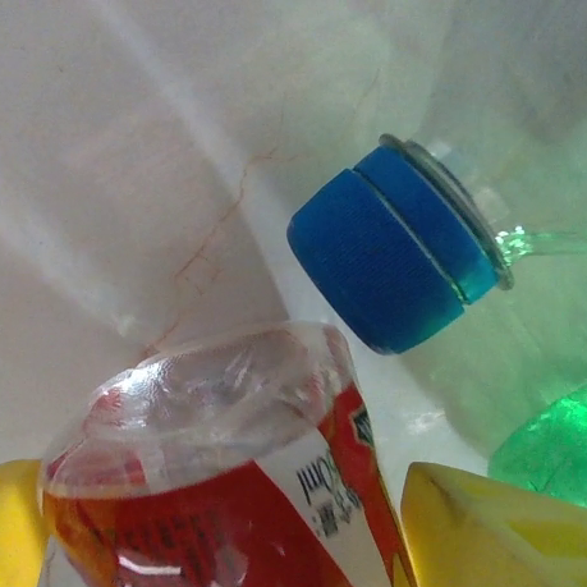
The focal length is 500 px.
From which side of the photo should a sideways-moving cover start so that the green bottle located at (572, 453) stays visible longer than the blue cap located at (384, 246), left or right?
left
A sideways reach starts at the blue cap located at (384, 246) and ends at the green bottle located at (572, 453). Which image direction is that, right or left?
right
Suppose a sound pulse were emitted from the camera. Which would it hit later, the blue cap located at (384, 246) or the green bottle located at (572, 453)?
the green bottle
